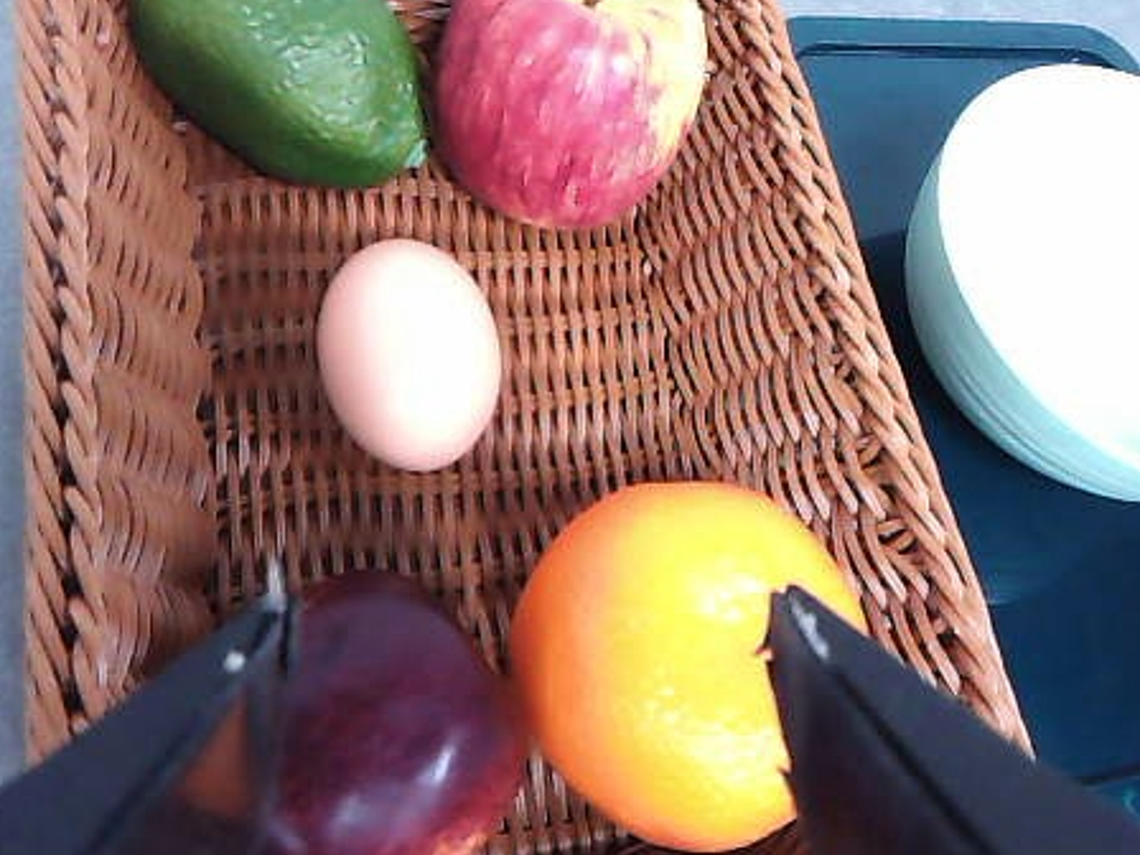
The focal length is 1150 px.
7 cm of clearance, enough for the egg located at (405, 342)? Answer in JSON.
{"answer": true}

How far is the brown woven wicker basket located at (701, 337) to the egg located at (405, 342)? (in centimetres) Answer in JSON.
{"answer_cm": 9.5}

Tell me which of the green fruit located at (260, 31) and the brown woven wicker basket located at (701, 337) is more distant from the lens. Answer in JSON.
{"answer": "brown woven wicker basket"}

